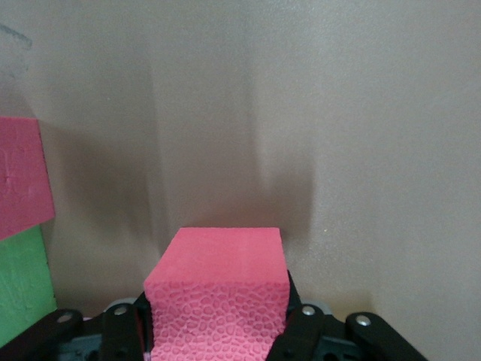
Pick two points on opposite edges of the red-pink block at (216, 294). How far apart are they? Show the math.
Actual size ≈ 5.8 cm
Endpoints: (146, 294), (288, 294)
Size in the image = 288 − 146 = 142 px
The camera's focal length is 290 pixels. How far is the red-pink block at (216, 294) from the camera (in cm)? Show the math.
Distance from the camera = focal length × actual size / size in the image = 290 × 5.8 / 142 = 11.8 cm
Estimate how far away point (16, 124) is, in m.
0.153
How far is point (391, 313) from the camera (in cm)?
18.0
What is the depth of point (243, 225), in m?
0.173
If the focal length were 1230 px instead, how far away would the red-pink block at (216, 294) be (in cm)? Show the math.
Distance from the camera = focal length × actual size / size in the image = 1230 × 5.8 / 142 = 50.2 cm
